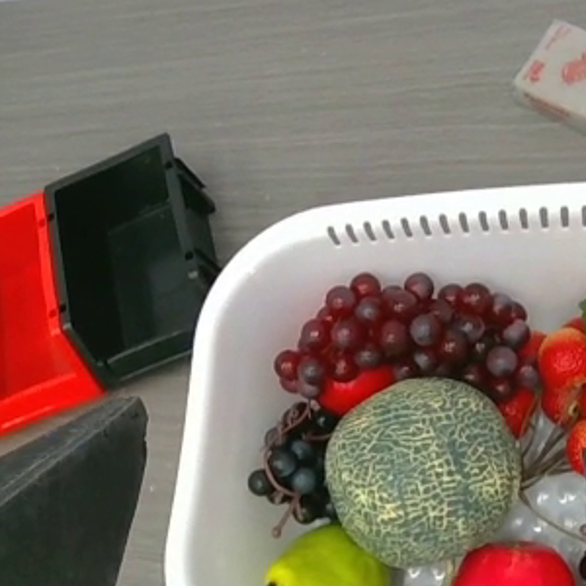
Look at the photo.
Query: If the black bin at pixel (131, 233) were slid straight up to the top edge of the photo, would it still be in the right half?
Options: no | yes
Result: no
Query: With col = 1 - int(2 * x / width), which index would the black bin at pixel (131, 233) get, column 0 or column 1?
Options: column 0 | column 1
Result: column 1
